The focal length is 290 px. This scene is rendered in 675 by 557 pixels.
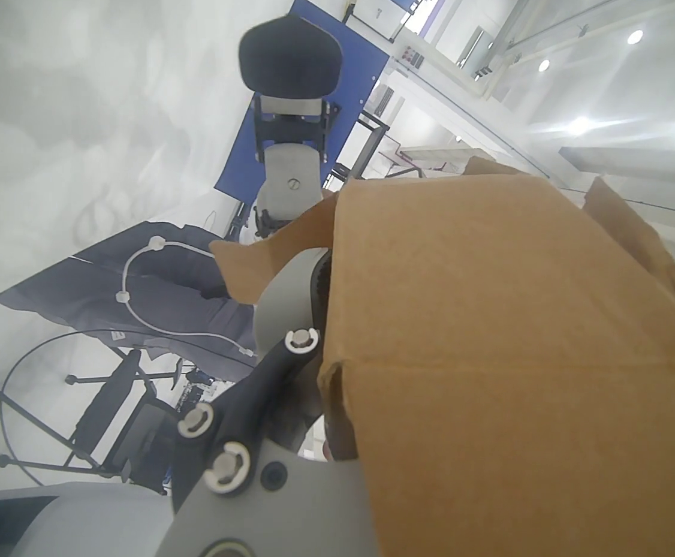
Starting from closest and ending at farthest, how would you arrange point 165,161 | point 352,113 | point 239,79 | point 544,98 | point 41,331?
point 165,161 → point 239,79 → point 352,113 → point 41,331 → point 544,98

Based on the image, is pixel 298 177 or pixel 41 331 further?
pixel 41 331

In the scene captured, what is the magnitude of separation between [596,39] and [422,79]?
3.035 m

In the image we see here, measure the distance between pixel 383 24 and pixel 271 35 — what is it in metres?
7.029

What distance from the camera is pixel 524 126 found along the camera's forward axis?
610.4 cm

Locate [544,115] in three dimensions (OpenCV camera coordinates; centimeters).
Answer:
(435.3, -343.6, 578.5)

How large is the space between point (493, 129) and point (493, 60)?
1444 millimetres

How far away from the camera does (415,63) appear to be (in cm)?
576.9

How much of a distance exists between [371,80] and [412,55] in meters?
6.765

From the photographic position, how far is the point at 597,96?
4635 millimetres

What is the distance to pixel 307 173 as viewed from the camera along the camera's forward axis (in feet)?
0.669

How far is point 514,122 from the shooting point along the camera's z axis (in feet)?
20.012

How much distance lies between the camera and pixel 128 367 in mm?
1348

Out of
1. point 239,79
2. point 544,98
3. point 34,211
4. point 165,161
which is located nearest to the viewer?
point 34,211

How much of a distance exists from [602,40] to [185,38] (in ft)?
22.933

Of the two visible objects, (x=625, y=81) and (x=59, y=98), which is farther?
(x=625, y=81)

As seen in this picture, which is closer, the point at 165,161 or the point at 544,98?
the point at 165,161

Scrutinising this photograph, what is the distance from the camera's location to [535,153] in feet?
20.495

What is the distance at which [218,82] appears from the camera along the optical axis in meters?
0.340

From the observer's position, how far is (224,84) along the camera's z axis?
360mm

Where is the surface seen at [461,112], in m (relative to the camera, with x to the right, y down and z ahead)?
(2.697, -3.618, 6.123)

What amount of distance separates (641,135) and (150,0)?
6814mm

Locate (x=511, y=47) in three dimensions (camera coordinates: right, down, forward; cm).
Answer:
(357.4, -473.8, 555.0)
